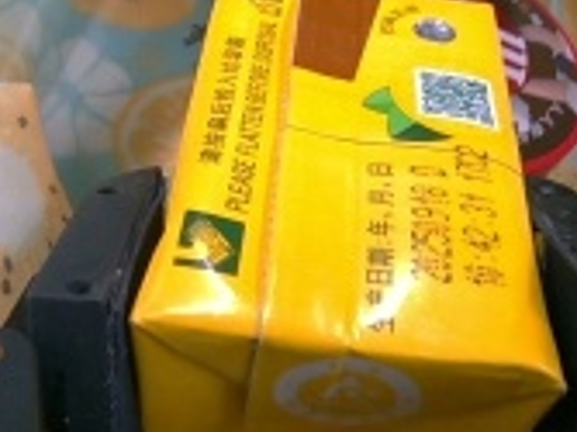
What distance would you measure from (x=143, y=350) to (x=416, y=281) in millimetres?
30

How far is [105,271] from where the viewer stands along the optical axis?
7.7cm

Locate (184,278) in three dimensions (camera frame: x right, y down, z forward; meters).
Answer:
(-0.011, 0.006, 0.077)

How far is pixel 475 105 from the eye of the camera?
9.8cm

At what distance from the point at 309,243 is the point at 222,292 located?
11 millimetres

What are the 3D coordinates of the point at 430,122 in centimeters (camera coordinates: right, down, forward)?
(1.8, -1.2, 9.5)

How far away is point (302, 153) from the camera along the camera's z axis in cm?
9.0

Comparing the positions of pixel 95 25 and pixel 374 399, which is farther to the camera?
pixel 95 25

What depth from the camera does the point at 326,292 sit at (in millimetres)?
78

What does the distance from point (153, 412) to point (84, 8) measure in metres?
0.170

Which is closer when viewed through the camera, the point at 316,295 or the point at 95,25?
the point at 316,295

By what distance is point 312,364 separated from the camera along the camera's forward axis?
0.078 meters

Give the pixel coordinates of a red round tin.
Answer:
(537, 63)

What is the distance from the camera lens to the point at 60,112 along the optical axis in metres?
0.207

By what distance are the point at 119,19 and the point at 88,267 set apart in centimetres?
16.8

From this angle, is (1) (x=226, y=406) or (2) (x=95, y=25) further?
(2) (x=95, y=25)

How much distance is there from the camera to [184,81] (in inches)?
8.91

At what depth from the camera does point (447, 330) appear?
78 millimetres

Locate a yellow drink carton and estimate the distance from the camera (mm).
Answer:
(347, 181), 88 mm
